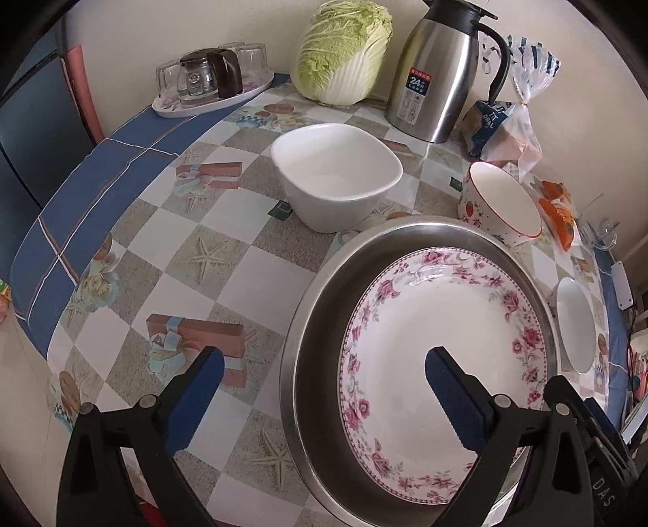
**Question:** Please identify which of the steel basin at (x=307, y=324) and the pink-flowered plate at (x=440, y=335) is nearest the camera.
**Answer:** The steel basin.

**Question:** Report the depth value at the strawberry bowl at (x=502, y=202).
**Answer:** 10.0 inches.

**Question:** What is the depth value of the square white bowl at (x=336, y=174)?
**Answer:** 10.4 inches.

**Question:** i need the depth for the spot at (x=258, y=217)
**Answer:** 9.2 inches.

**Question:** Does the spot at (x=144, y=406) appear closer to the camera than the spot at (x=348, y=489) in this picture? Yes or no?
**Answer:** Yes.

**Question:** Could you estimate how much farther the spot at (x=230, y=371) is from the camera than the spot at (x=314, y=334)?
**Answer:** 1.5 inches.

